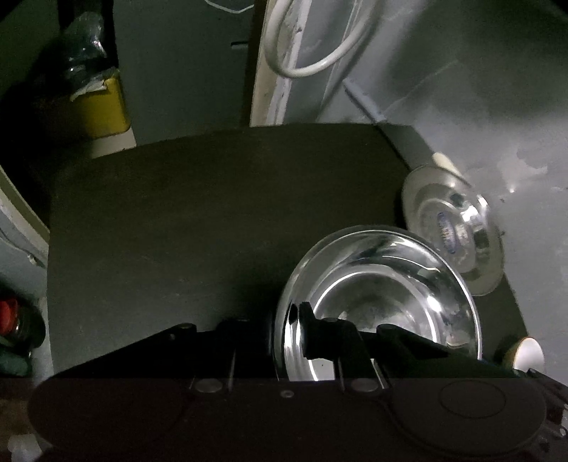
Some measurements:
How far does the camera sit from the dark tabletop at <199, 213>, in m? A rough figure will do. It's about 0.21 m away.
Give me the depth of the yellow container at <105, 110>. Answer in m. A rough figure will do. Maybe 1.02 m.
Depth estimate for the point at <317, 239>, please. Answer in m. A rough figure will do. Around 0.23 m.
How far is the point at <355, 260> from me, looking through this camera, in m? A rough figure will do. The point at <355, 260> sits about 0.20 m away.
